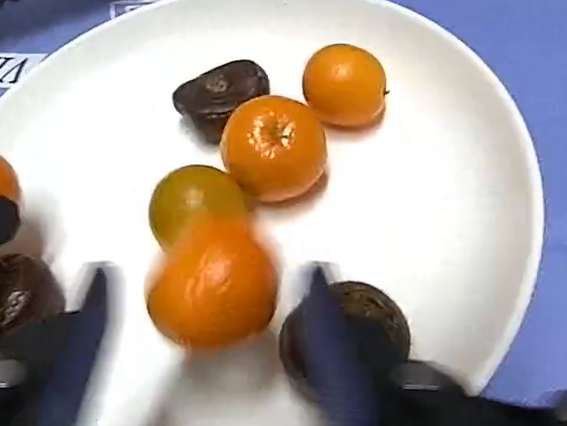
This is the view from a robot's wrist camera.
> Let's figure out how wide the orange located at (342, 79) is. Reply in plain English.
A gripper closing on the orange located at (342, 79) needs an opening of about 3.5 cm.
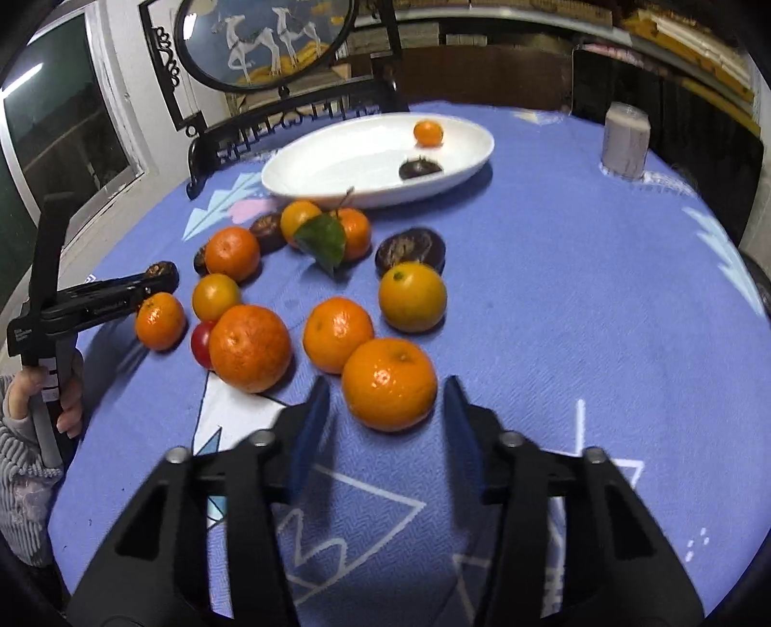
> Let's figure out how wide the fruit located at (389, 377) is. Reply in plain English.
A gripper closing on the fruit located at (389, 377) needs an opening of about 3.9 cm.
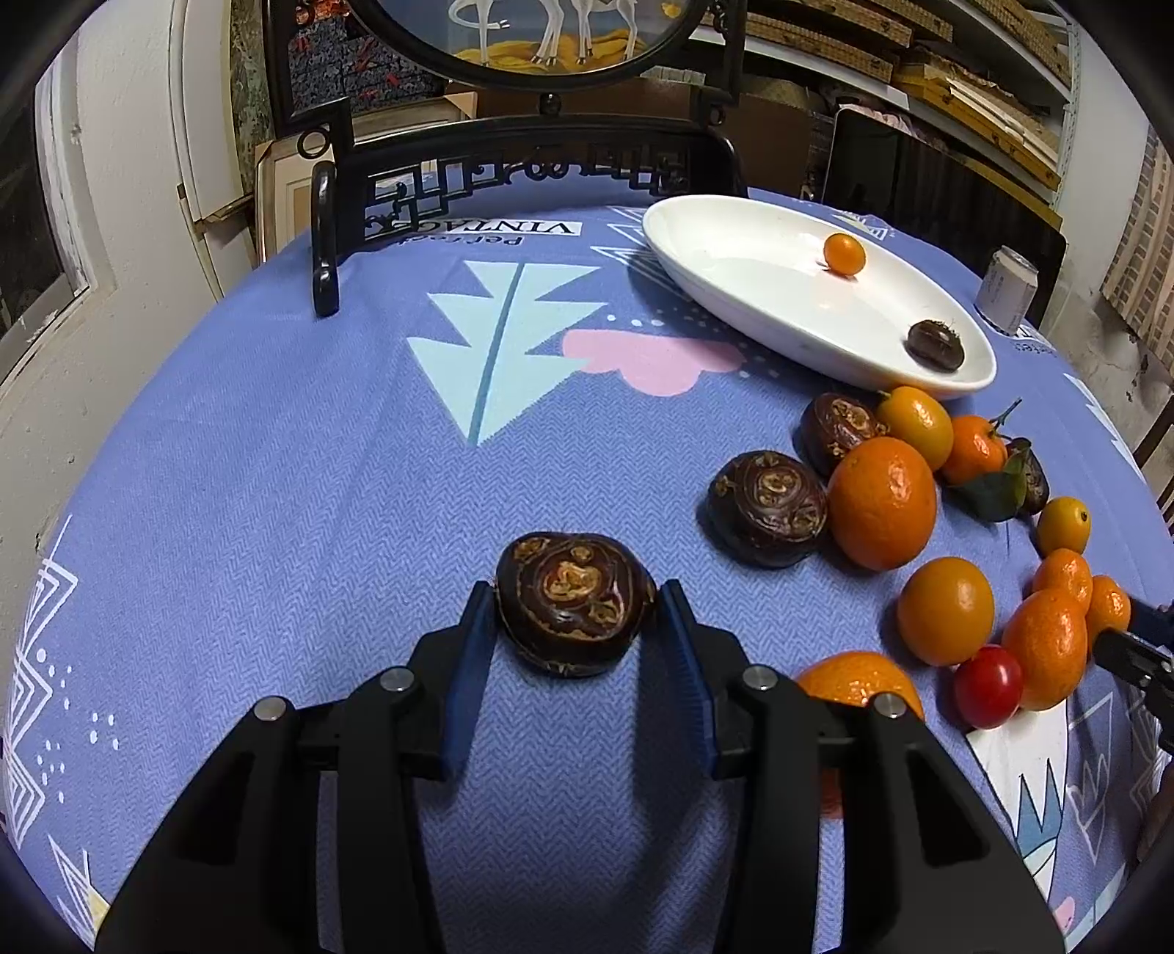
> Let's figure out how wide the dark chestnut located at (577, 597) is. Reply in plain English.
A gripper closing on the dark chestnut located at (577, 597) needs an opening of about 3.9 cm.
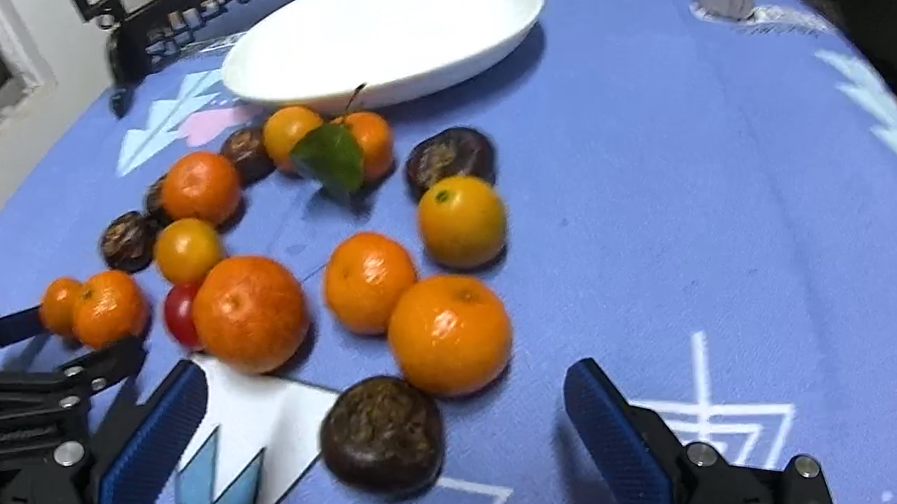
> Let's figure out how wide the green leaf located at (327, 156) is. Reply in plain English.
A gripper closing on the green leaf located at (327, 156) needs an opening of about 3.5 cm.
